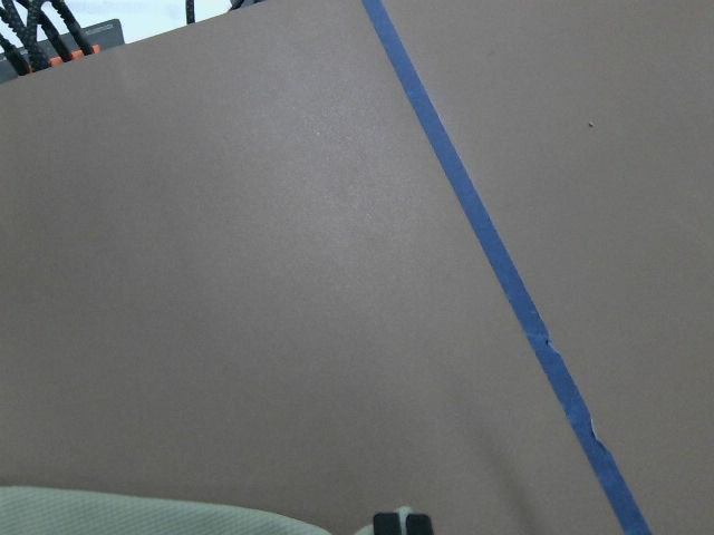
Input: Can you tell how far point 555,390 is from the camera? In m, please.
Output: It's 0.224 m away.
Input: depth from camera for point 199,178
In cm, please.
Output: 25.2 cm or so.
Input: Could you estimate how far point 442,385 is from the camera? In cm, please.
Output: About 22.4 cm.
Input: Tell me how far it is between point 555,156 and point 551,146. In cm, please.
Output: Roughly 0.6 cm.
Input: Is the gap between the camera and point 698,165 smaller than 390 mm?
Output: Yes.
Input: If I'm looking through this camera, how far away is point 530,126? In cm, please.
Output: Point 530,126 sits about 26.5 cm away.
